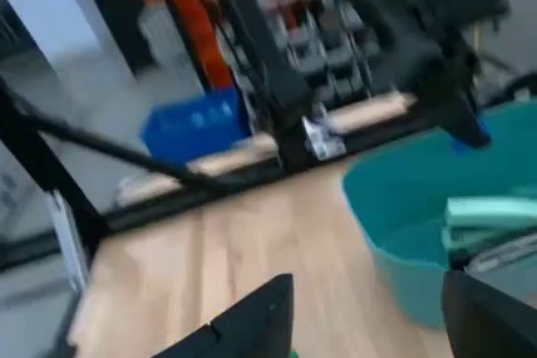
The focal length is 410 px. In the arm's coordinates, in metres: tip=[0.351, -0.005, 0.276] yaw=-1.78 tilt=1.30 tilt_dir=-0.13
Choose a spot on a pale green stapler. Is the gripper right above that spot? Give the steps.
Pale green stapler: at (501, 212)
Spot straight below the gripper: below the picture
Error right in the picture ≈ 0.125 m
Error up in the picture ≈ 0.290 m
Picture right, in the arm's axes = (cos(yaw), sin(yaw)) = (cos(-1.78), sin(-1.78)) = (-0.208, -0.978)
Picture up, in the arm's axes = (-sin(yaw), cos(yaw)) = (0.978, -0.208)
Move = error right · picture right + error up · picture up = 0.125 · (-0.208, -0.978) + 0.290 · (0.978, -0.208) = (0.258, -0.183) m
Target = tip + move = (0.351, -0.005) + (0.258, -0.183) = (0.609, -0.188) m
Distance to move = √(0.258² + (-0.183)²) = 0.316 m
Lined up (within 0.02 m)? 0.316 ≥ 0.02, so no
